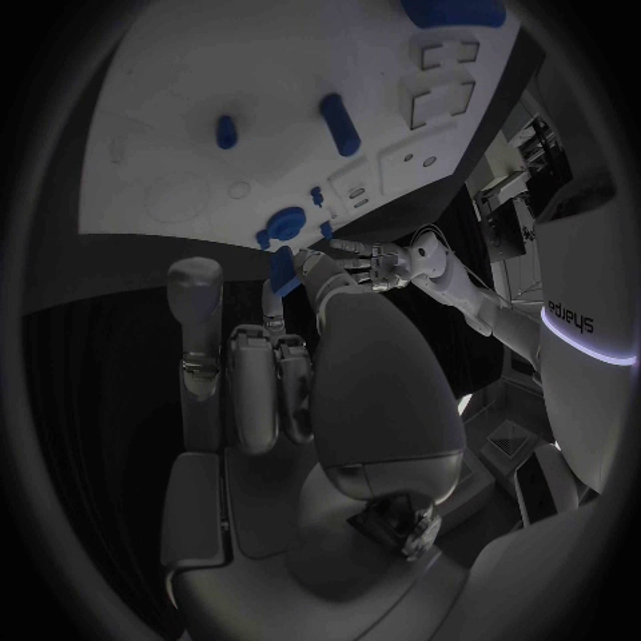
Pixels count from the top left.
Prompt: How much further from the lens than the spot at x=399, y=194 is the spot at x=473, y=305? A rough figure will do. Spell it out.
Response: thirteen centimetres

Prompt: How much further from the lens than the spot at x=287, y=134 is the spot at x=265, y=212? A rough figure will do. Spell it out.
Response: eleven centimetres

Prompt: How much further from the lens than the spot at x=358, y=158 is the spot at x=477, y=343? A rough figure will do. Spell it out.
Response: eighty-eight centimetres

Prompt: distance from camera to the spot at x=299, y=172? A rough figure will do. Spell it out.
Response: seventeen centimetres

Prompt: Find the real distance, not the image one, between the spot at x=265, y=212 and the spot at x=299, y=172. A rough figure will do. Spell it out.
Response: seven centimetres

Prompt: Based on this photo, what's the distance between the spot at x=473, y=305 and the spot at x=477, y=343? A rough figure will do. Spell it out.
Response: one hundred two centimetres

Prompt: How far would I have to move to get from the spot at x=399, y=194 to the spot at x=358, y=158 in a straight line? A rough figure will do. Spell it out.
Response: seventeen centimetres

